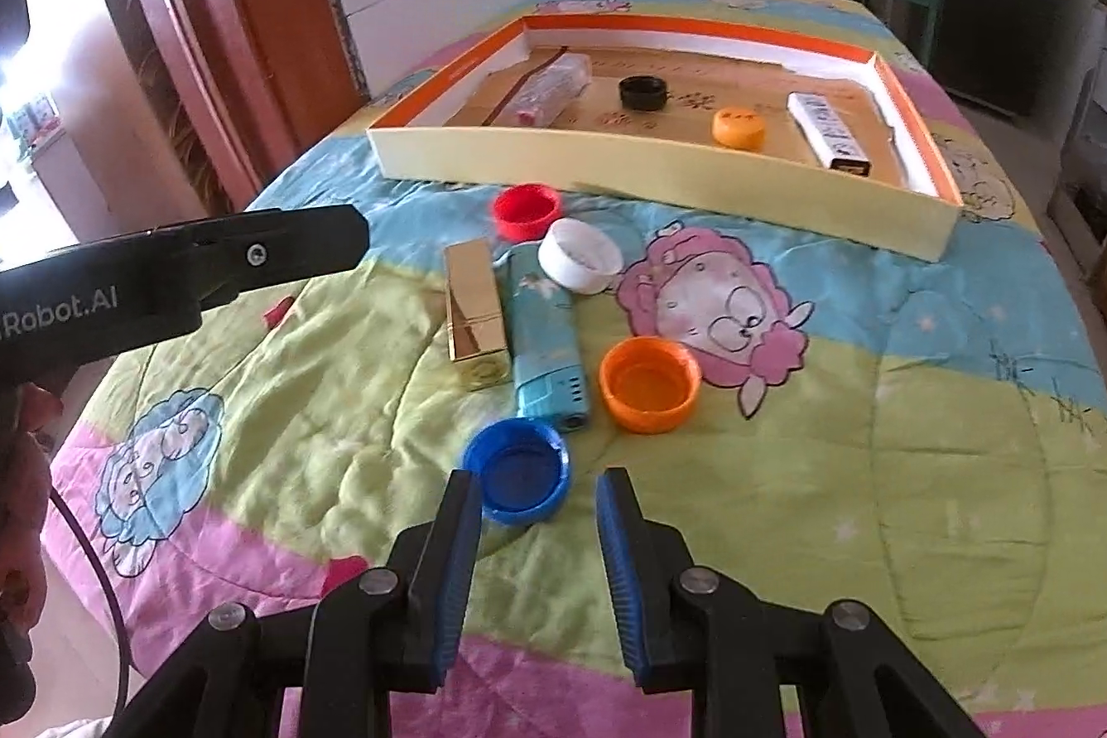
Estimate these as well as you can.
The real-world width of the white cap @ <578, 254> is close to 1 in.
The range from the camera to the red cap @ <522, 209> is 9 in.
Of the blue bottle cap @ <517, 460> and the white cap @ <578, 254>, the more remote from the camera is the white cap.
